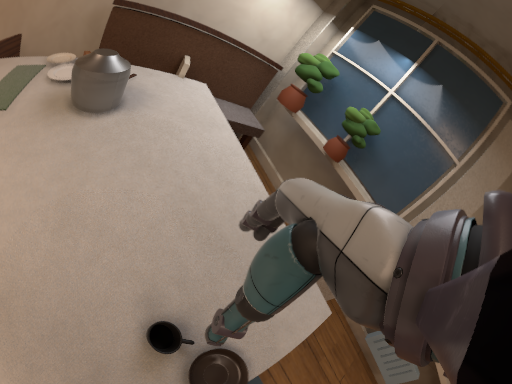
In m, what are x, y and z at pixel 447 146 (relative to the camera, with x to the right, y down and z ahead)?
(1.522, -0.362, 0.987)

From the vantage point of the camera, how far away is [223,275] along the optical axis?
0.56 m

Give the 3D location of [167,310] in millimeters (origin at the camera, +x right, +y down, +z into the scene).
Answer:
(-224, 299, 395)

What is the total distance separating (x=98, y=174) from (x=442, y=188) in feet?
7.62

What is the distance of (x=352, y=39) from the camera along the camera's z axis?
58.50 inches

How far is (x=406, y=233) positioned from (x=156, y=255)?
0.56m

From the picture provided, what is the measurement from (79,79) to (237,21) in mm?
1684

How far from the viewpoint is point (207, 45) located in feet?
4.58

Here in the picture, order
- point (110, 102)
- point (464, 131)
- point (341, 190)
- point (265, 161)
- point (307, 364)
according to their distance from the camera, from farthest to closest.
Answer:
point (265, 161) > point (341, 190) > point (307, 364) > point (464, 131) > point (110, 102)

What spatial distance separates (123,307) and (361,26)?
9.078ft

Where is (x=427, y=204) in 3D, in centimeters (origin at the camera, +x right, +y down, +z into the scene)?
(158.8, 11.6, 131.4)

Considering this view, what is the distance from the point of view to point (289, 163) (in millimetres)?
2531

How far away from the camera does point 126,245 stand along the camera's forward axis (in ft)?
1.43

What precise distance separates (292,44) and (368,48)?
3.036 feet

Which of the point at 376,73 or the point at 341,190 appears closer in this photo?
the point at 376,73

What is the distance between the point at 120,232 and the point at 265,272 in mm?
521

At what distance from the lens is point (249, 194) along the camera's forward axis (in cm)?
87.9

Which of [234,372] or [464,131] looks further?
[464,131]

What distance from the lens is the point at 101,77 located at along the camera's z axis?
503 mm

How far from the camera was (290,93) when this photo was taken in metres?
1.72

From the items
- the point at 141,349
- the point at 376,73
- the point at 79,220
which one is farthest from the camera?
the point at 376,73

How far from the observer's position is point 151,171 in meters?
0.64

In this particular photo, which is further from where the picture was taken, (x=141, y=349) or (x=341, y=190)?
(x=341, y=190)
